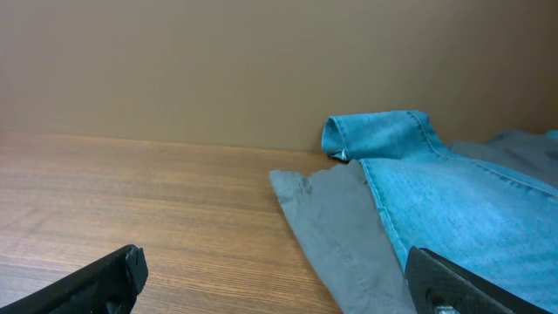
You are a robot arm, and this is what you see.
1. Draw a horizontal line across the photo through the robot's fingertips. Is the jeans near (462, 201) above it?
yes
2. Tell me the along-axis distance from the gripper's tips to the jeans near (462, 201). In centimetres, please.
24.6 centimetres
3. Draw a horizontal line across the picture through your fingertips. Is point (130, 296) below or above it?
below
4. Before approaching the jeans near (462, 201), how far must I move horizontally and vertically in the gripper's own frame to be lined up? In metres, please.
right: 0.246 metres; down: 0.139 metres
